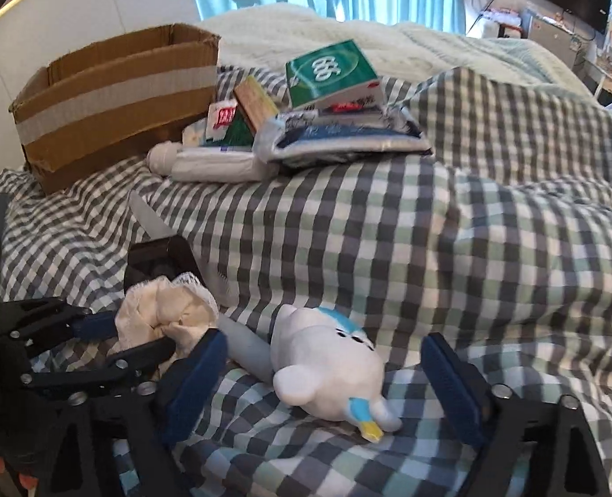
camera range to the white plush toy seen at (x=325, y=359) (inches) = 3.7
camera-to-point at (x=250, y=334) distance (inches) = 6.3
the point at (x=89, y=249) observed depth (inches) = 8.2
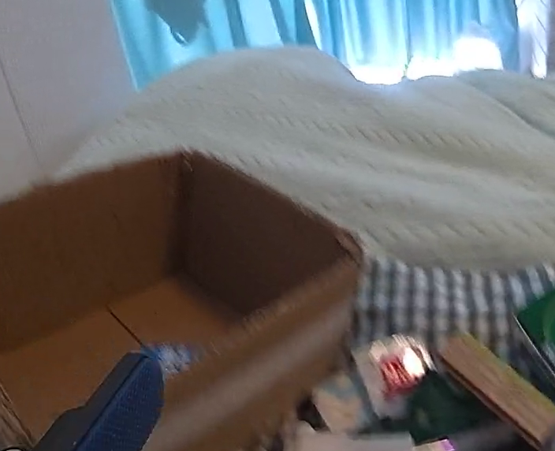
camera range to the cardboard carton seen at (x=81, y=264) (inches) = 17.1
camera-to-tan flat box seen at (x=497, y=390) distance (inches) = 11.7
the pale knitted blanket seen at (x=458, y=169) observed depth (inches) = 23.5
